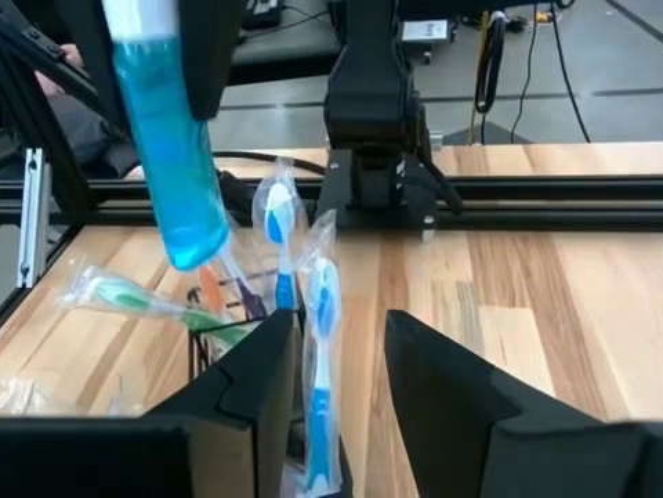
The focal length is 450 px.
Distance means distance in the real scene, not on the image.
Query: Based on this photo, what's the distance between pixel column 326, row 471 and pixel column 293, row 134?
Result: About 230.9 cm.
Query: pixel column 293, row 134 further from lens than pixel column 544, row 295
Yes or no?
Result: Yes.
Query: What's the depth of pixel column 544, row 293 in this frame?
Result: About 40.8 cm.
Query: Please identify which of pixel column 655, row 36 and pixel column 326, row 471 is nearest the camera.
Result: Pixel column 326, row 471.
Query: Give me the depth of pixel column 388, row 201.
Result: About 47.3 cm.
